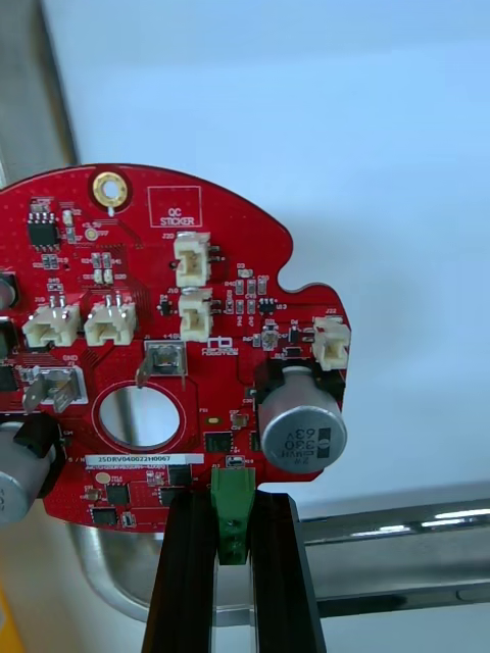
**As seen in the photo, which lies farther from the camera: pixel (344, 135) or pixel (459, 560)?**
pixel (459, 560)

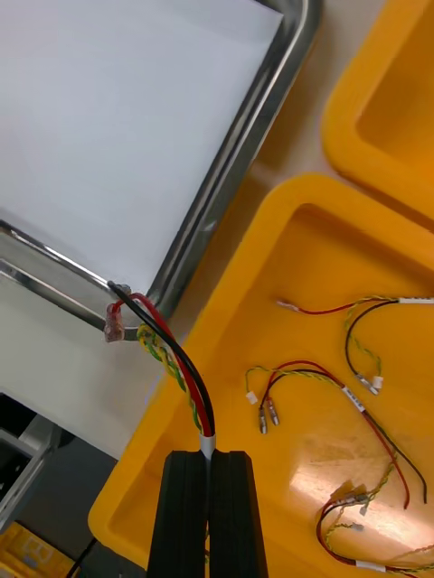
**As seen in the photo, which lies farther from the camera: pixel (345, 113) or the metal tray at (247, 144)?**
the metal tray at (247, 144)

